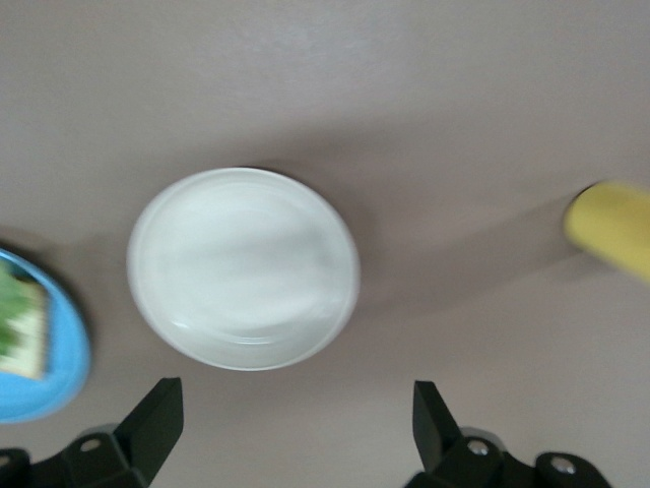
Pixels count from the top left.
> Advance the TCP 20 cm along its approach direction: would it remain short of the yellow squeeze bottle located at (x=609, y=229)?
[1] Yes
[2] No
2
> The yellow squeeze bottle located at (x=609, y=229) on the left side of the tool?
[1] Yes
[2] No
2
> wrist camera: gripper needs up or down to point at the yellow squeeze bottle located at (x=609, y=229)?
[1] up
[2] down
1
